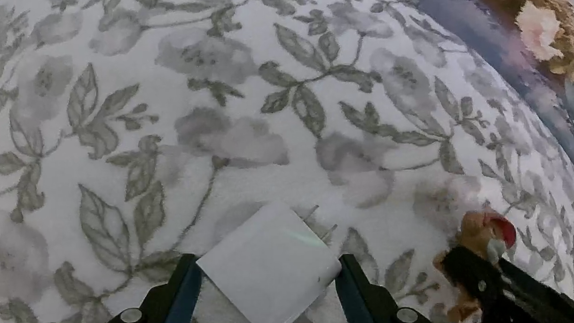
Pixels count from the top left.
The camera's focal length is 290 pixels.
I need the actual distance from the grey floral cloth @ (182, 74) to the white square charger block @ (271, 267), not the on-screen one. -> Approximately 0.15 m
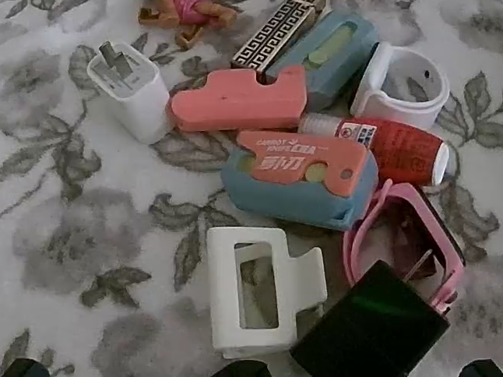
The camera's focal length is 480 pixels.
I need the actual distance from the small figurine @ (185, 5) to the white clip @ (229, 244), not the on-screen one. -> Approximately 0.16 m
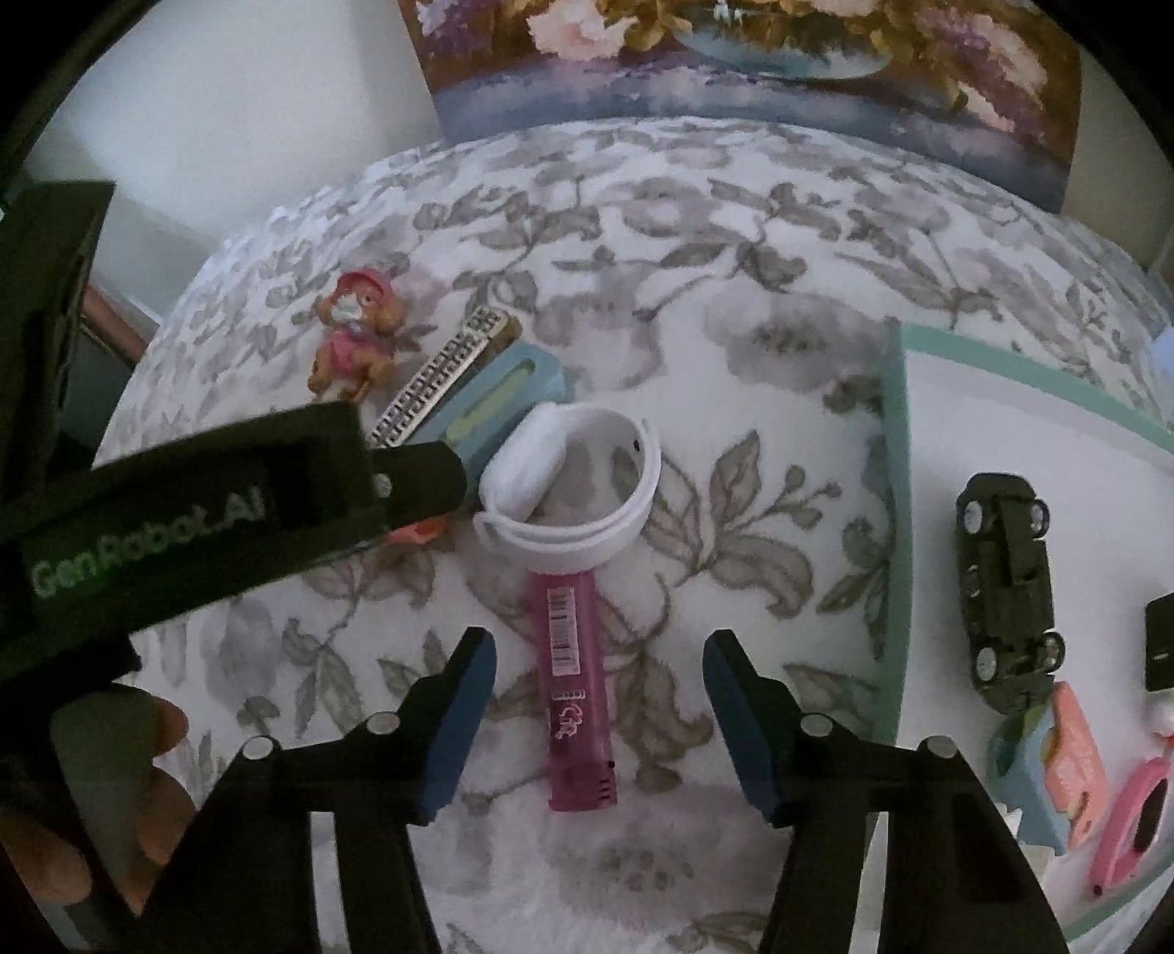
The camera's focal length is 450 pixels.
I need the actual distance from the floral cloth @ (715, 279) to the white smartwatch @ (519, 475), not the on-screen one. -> Approximately 0.13 m
